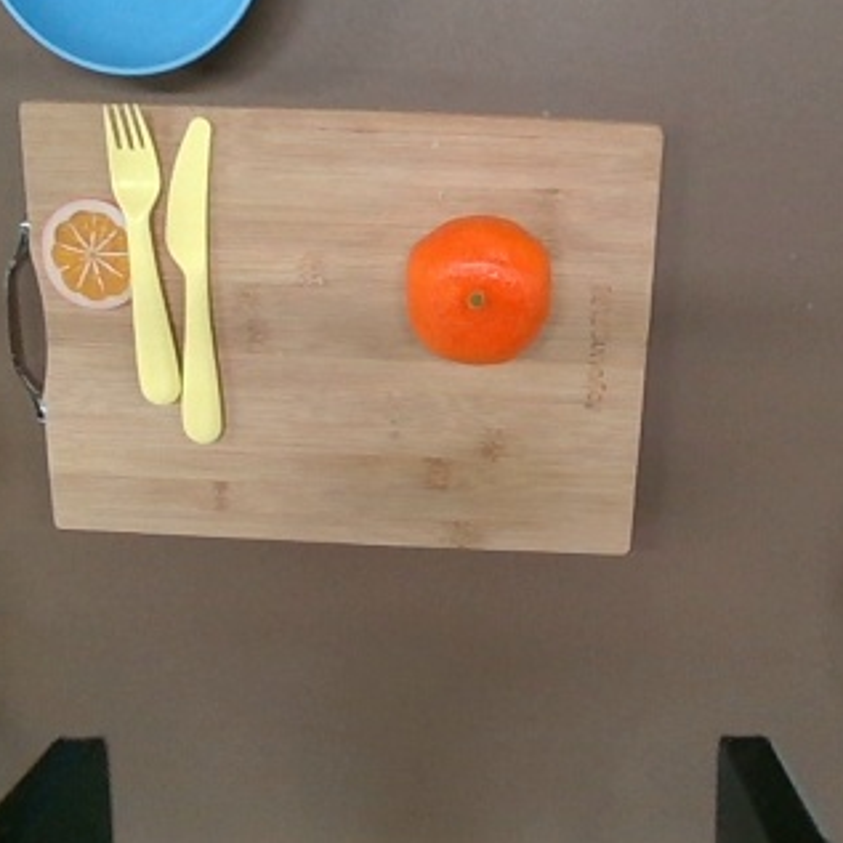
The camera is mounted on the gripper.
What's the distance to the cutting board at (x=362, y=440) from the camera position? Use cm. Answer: 57 cm
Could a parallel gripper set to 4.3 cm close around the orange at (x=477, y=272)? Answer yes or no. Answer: no
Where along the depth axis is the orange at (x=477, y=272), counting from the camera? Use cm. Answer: 48 cm
